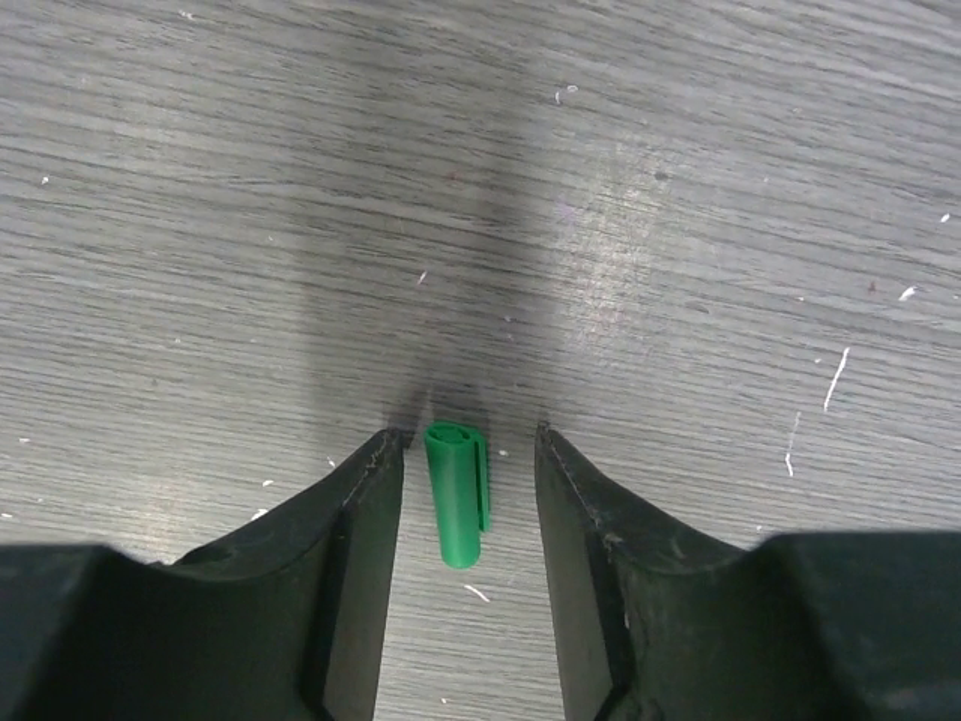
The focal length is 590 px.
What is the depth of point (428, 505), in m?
0.160
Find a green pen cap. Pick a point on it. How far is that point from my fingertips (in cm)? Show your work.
Where the fingertips would meet: pixel (463, 438), depth ≈ 14.9 cm
Green pen cap: pixel (454, 493), depth ≈ 14.8 cm
Ahead = object depth - fingertip depth = 14.8 - 14.9 = -0.1 cm
Right of the fingertips ≈ -0.2 cm
Down from the fingertips ≈ 1.4 cm
Total distance = √(ahead² + right² + down²) = √((-0.1)² + (-0.2)² + 1.4²) = 1.4 cm
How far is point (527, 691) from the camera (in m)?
0.196
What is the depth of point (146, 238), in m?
0.126
